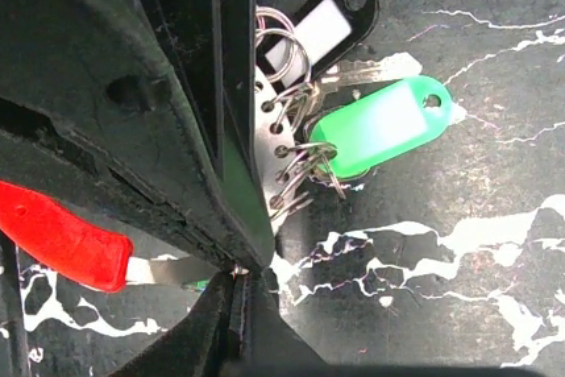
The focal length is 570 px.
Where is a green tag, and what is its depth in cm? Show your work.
Pixel: (394, 119)
Opposite edges: (335, 148), (449, 93)
Span in the image = √((449 − 335)² + (148 − 93)²) = 127 px
Actual span ≈ 4.0 cm
Distance from the camera = focal length × actual span ÷ span in the image = 570 × 4.0 ÷ 127 = 18.0 cm
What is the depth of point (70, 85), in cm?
6.7
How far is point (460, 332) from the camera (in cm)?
19.7
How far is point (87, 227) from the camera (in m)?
0.169
